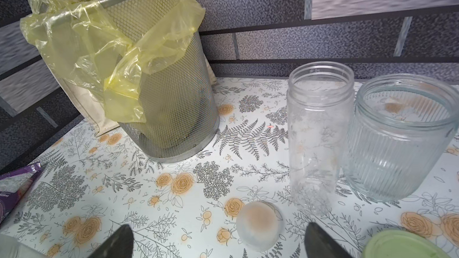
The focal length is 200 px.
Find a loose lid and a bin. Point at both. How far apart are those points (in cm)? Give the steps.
Loose lid: pixel (259, 229), depth: about 26.7 cm
Bin: pixel (175, 104), depth: about 31.9 cm
Offset in the image plane: about 20.5 cm
Depth offset = 31.9 - 26.7 = 5.2 cm
Straight-line distance = sqrt(offset in the image plane^2 + depth offset^2) = sqrt(20.5^2 + 5.2^2) = 21.1 cm
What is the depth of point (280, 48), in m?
0.51
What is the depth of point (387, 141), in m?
0.19
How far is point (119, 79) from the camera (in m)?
0.23
